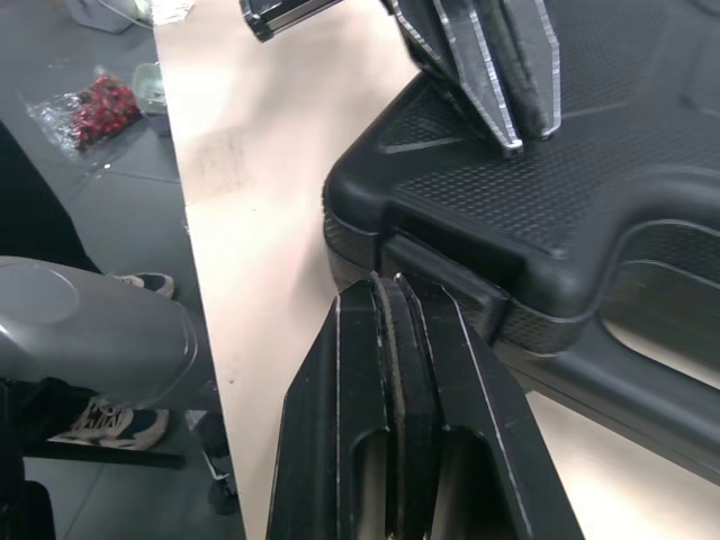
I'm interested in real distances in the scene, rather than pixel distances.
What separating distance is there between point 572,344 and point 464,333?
0.032 metres

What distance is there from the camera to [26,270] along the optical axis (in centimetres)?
27.5

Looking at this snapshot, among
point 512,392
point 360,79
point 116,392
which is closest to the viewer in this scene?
point 512,392

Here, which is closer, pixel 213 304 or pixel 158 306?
pixel 213 304

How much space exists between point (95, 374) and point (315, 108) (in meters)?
0.231

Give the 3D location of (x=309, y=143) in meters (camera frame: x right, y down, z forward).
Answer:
(-0.025, -0.063, 0.215)

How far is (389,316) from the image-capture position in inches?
2.91

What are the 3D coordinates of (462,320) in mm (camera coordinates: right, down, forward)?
(18, 8, 78)

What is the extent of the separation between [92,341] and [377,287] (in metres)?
0.280

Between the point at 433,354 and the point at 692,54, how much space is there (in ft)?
0.396

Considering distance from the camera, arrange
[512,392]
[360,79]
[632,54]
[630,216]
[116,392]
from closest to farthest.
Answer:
1. [512,392]
2. [630,216]
3. [632,54]
4. [360,79]
5. [116,392]

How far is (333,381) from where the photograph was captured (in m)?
0.061

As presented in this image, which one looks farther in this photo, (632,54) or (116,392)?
(116,392)

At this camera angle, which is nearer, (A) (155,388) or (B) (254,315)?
(B) (254,315)

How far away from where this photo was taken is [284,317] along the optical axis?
157mm

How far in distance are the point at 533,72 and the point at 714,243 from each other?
54mm

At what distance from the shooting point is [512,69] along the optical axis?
9.6cm

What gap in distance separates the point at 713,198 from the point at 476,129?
2.03 inches

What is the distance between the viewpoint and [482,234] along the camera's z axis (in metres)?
0.087

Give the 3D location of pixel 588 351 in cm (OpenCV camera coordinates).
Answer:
(4.7, 1.6, 9.0)

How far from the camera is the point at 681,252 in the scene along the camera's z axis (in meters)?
0.099

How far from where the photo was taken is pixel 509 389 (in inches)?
2.49

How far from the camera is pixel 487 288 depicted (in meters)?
0.090
